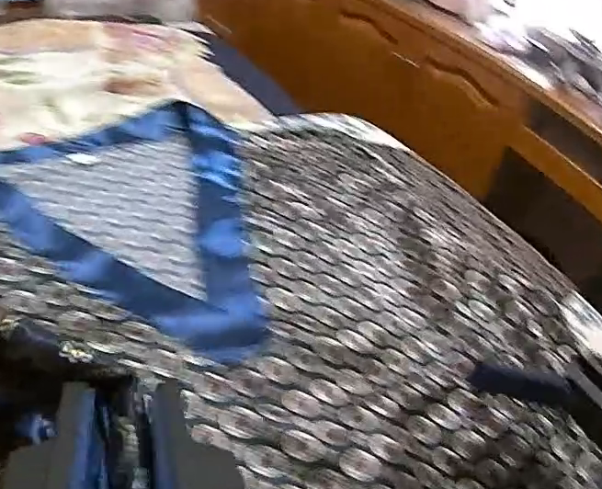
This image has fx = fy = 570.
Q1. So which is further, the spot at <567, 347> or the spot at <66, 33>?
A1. The spot at <66, 33>.

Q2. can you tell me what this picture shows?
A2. a blurry view of a cloth with shiny blue edging on a patterned fabric cover, with brown wooden furniture behind it and dark gripper parts at the bottom.

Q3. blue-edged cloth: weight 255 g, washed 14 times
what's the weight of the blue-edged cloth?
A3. 255 g

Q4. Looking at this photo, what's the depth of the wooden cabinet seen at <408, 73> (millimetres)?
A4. 1633 mm.

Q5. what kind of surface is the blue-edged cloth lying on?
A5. a patterned fabric cover

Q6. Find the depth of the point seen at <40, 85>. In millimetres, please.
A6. 1060 mm.

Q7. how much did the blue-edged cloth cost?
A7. the photo doesn't show a price, so i can't tell.

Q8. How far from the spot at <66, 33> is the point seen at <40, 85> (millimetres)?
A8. 329 mm.

